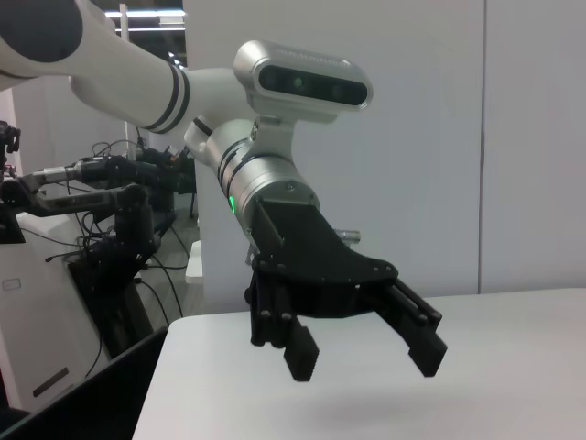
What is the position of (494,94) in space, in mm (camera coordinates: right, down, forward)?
(268, -174, 763)

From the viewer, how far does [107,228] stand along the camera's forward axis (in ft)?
5.275

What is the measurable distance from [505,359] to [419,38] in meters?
0.421

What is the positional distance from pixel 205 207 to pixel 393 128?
0.281 metres

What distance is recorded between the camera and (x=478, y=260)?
0.810 meters

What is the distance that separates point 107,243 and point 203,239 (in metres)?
0.897

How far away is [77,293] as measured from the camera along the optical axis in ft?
5.675

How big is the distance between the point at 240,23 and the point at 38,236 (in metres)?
1.205

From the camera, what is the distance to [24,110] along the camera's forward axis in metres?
3.539

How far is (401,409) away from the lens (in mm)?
478

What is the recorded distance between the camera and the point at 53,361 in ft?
5.479

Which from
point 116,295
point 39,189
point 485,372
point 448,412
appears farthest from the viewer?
point 116,295

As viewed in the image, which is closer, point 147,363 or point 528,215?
point 147,363

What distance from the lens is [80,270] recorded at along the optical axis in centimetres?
169.8

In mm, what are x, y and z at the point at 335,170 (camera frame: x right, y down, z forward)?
(52, -72, 767)

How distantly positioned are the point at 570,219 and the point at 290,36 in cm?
47.4

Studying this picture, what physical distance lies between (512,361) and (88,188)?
53.78 inches

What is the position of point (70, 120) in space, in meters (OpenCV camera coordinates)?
(-1.497, -0.669, 3.669)

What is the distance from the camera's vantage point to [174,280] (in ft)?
6.364

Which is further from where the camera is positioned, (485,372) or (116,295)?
(116,295)

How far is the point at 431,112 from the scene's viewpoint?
29.92 inches

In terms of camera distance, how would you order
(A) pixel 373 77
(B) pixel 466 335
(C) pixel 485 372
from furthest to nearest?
(A) pixel 373 77 → (B) pixel 466 335 → (C) pixel 485 372

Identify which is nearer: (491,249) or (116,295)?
(491,249)
